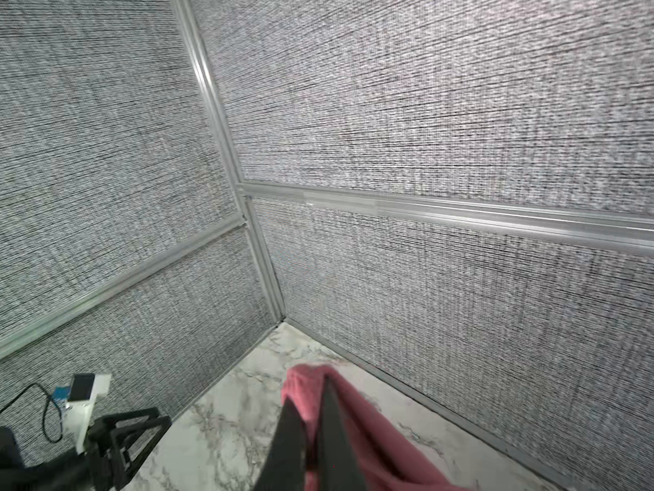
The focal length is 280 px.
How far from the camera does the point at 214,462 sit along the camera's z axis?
0.64 meters

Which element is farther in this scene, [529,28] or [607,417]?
[607,417]

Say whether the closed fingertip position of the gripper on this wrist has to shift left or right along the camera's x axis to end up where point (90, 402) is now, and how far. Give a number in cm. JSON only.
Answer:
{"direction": "left", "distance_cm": 33.0}

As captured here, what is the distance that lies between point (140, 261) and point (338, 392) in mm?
744

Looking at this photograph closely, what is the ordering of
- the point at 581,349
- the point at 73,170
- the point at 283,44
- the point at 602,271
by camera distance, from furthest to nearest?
the point at 73,170 > the point at 283,44 > the point at 581,349 > the point at 602,271

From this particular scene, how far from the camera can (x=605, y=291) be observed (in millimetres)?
375

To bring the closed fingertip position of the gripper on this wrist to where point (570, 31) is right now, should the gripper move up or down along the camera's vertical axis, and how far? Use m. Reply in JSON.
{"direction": "up", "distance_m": 0.249}

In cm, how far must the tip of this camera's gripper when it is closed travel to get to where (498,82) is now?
39.4

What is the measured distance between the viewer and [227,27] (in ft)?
1.86

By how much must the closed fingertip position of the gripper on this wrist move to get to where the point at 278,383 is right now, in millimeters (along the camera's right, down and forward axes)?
(-132, 315, 687)

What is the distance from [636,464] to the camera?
45.3 centimetres

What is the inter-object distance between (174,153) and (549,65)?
733 mm

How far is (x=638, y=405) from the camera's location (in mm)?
416

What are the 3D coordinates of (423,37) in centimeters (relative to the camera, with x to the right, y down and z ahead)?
(12.7, -25.8, 36.0)

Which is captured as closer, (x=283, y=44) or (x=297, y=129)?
(x=283, y=44)

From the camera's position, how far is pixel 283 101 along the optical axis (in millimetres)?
564

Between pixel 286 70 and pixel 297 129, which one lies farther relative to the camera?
pixel 297 129

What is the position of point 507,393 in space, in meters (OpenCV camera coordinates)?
(0.345, 0.265, 0.552)

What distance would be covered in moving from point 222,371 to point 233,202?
528mm

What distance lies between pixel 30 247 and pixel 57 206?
0.09 metres

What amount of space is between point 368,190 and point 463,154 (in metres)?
0.18

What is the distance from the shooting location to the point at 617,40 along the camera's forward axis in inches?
10.45

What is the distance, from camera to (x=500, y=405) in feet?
1.89

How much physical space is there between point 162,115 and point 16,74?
24.0 cm

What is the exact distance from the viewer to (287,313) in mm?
1020

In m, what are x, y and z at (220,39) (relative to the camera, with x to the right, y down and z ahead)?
(-0.242, -0.437, 0.599)

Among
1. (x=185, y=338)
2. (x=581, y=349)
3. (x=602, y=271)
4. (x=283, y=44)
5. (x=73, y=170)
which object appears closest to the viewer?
(x=602, y=271)
